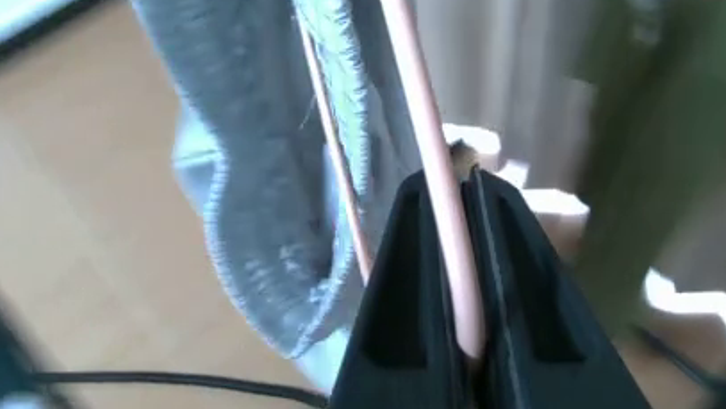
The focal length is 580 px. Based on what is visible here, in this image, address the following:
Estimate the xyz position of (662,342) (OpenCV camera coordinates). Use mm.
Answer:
(557, 255, 1026)

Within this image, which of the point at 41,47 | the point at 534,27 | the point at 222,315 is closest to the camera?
the point at 534,27

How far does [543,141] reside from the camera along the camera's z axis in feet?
3.568

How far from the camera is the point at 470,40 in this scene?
1004 mm

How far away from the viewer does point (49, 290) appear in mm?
1360

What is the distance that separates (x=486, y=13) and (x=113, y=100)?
1.086 m

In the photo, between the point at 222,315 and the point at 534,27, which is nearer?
the point at 534,27

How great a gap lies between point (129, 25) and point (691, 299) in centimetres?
162.0

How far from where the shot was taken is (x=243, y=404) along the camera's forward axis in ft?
3.671

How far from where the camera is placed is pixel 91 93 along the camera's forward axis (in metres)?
1.629

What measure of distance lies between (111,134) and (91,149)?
59 millimetres

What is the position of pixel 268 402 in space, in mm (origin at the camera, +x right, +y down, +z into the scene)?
(-176, 377, 1117)

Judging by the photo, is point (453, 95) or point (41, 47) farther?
point (41, 47)

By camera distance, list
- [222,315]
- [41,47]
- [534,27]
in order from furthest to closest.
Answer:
[41,47]
[222,315]
[534,27]

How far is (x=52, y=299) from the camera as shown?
4.419 ft

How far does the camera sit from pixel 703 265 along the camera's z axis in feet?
3.176

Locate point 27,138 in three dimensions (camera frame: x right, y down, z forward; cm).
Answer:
(-87.6, -17.3, 159.9)

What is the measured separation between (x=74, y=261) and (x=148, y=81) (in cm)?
51.7

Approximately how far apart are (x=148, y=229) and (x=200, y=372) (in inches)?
14.85

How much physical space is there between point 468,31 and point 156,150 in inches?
34.10

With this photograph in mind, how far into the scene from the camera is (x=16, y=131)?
162.2 cm

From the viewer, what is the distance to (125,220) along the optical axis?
1.404 m

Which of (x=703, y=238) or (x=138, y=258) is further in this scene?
(x=138, y=258)
